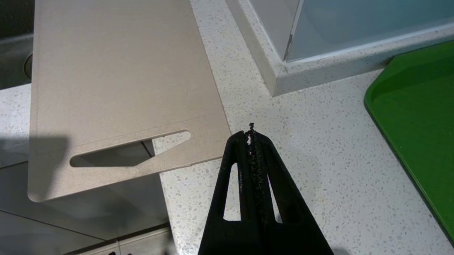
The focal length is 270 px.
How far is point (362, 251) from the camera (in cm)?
27.5
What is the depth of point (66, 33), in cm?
40.4
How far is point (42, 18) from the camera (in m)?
0.418
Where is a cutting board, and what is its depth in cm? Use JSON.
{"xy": [122, 82], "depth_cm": 36.3}
